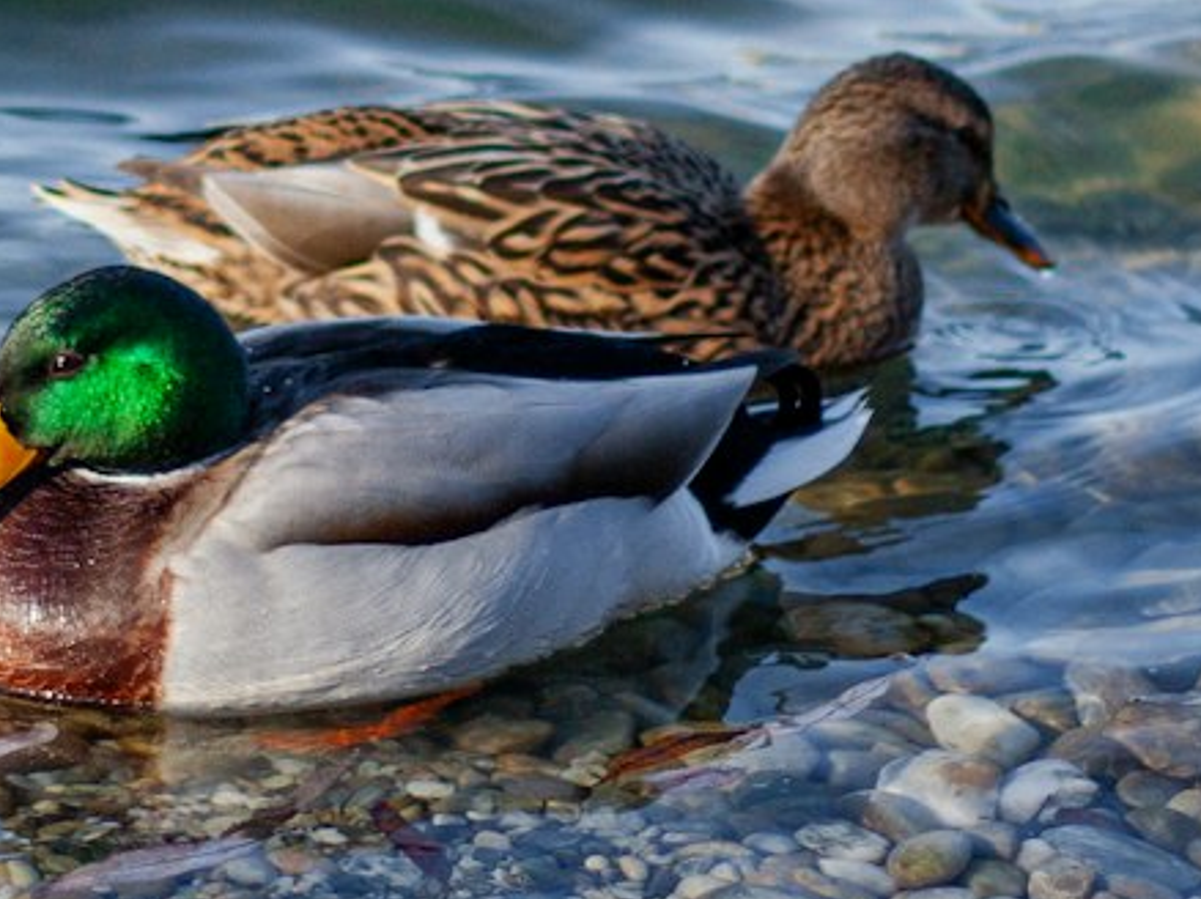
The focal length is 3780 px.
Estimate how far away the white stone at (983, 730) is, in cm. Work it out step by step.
Endpoints: (923, 716), (1044, 743)
Actual span ≈ 19.2 cm
Span in the image = √((1044 − 923)² + (743 − 716)²) = 124 px
Distance = focal length × actual span / span in the image = 3780 × 19.2 / 124 = 585.3 cm
